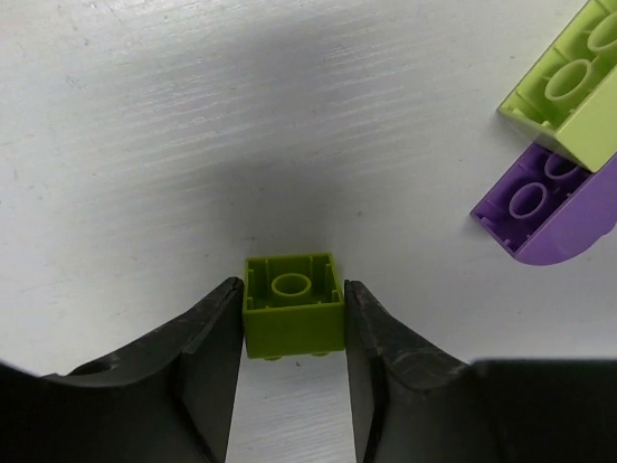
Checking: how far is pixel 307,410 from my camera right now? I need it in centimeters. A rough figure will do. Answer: 20
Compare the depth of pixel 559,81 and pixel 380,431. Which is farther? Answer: pixel 559,81
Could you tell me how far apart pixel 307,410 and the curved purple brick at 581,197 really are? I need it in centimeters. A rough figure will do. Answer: 14
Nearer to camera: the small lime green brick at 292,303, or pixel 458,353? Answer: small lime green brick at 292,303
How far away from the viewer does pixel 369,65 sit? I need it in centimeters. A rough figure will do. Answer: 13
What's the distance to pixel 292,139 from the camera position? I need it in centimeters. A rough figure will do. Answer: 14
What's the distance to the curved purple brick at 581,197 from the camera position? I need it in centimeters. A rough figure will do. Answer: 12
